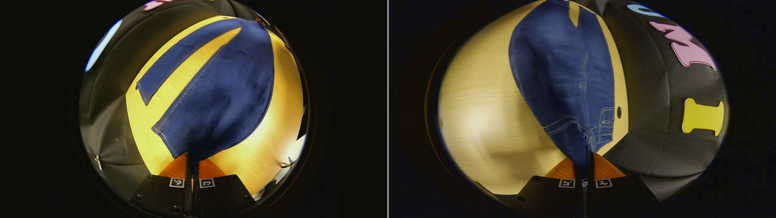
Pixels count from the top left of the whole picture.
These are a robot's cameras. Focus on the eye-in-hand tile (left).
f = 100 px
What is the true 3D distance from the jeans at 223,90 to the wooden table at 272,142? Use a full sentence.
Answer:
The segment joining the jeans at 223,90 and the wooden table at 272,142 has a length of 0.122 m.
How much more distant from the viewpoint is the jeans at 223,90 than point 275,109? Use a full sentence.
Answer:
The offset in depth of the jeans at 223,90 relative to point 275,109 is 0.048 m.
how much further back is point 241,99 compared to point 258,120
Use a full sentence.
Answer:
From the camera, point 241,99 is more distant than point 258,120 by 0.022 m.
